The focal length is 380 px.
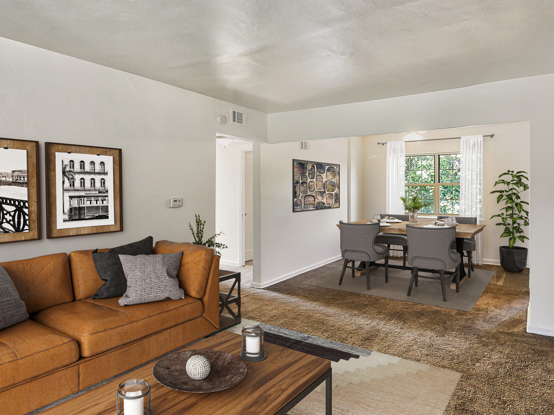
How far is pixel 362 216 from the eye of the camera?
7906 millimetres

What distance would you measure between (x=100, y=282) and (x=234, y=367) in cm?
172

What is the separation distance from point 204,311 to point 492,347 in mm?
2461

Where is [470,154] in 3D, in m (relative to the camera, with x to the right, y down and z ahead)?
(3.42, -0.94, 6.54)

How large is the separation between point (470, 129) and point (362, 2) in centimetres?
528

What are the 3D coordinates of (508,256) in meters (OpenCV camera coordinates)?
(3.65, 0.78, 5.85)

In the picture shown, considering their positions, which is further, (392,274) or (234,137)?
(392,274)

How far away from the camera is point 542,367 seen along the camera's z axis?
2.80 m

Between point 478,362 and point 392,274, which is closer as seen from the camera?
point 478,362

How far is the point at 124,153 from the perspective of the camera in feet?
11.9

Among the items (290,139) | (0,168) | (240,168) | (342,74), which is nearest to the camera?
(0,168)

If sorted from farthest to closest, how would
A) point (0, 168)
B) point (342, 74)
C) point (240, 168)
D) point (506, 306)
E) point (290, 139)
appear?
1. point (240, 168)
2. point (290, 139)
3. point (506, 306)
4. point (342, 74)
5. point (0, 168)

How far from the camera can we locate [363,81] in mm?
3655

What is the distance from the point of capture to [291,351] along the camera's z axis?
2269mm

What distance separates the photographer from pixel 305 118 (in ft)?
16.4

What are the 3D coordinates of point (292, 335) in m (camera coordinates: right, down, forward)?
(0.15, 1.17, 3.53)

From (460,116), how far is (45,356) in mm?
4012

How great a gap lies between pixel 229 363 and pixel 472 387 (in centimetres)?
170

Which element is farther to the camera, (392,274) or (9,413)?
(392,274)

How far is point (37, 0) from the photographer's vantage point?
2.21m

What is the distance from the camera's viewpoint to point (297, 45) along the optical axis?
2.80 m

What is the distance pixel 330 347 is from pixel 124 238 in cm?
212

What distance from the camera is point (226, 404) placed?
67.8 inches
